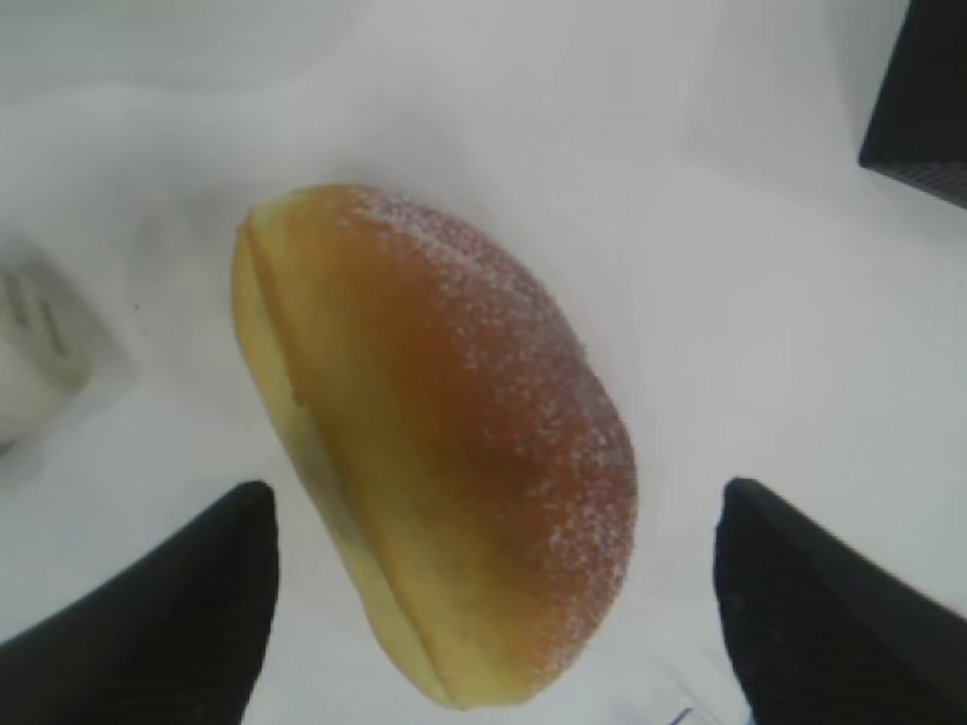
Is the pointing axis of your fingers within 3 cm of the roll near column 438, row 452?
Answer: Yes
